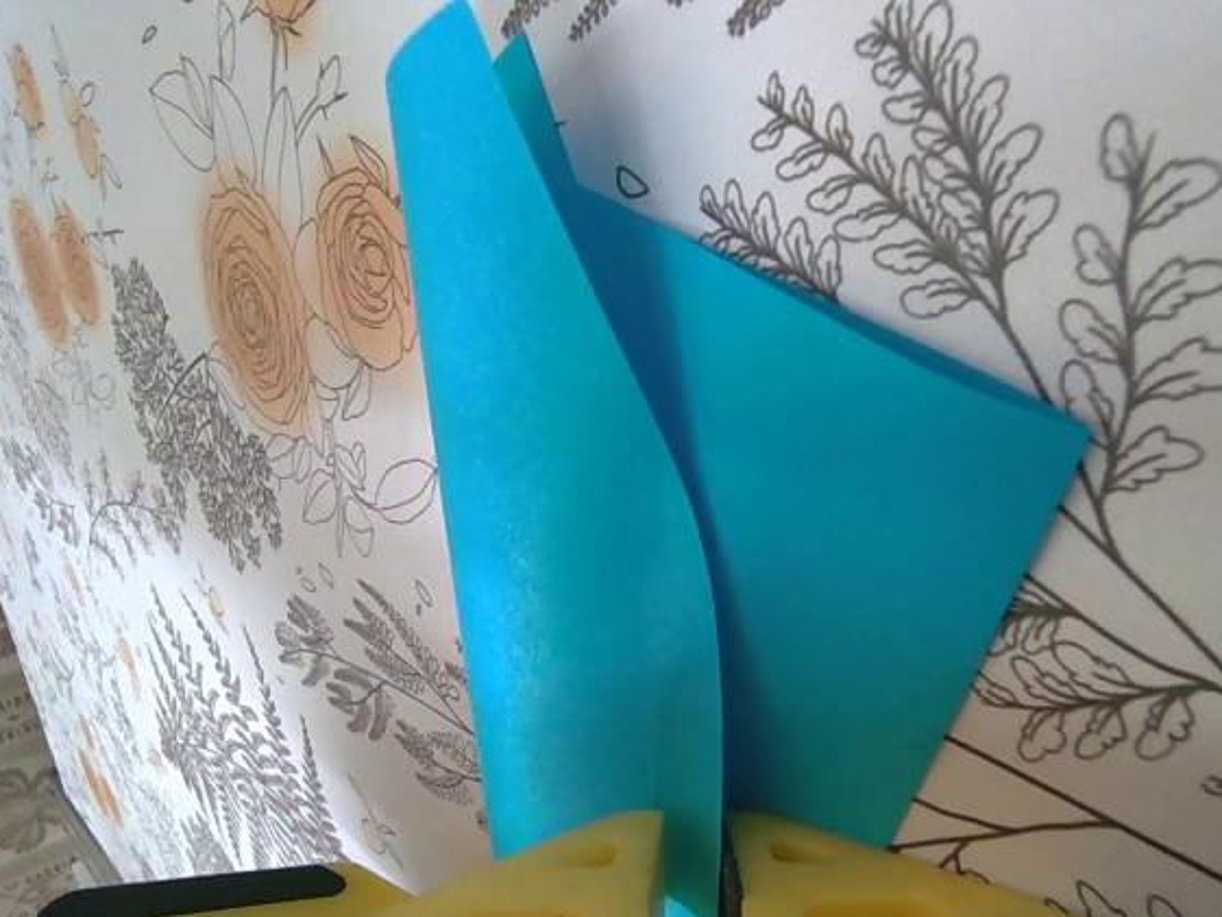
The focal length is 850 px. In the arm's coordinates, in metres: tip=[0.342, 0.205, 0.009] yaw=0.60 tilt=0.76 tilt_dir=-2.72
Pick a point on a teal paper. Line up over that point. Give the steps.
Teal paper: at (717, 480)
Going straight down, the gripper lands at: (699, 846)
Error right in the image ~ 0.005 m
Error up in the image ~ 0.043 m
Image right, in the arm's axes = (cos(yaw), sin(yaw)) = (cos(0.60), sin(0.60)) = (0.825, 0.565)
Image up, in the arm's axes = (-sin(yaw), cos(yaw)) = (-0.565, 0.825)
Move = error right * image right + error up * image up = 0.005 * (0.825, 0.565) + 0.043 * (-0.565, 0.825) = (-0.020, 0.038) m
Goal = tip + move = (0.342, 0.205) + (-0.020, 0.038) = (0.322, 0.243) m
Length of the move = sqrt((-0.020)**2 + 0.038**2) = 0.043 m
Already lined up (within 0.02 m)? 0.043 >= 0.02, so no
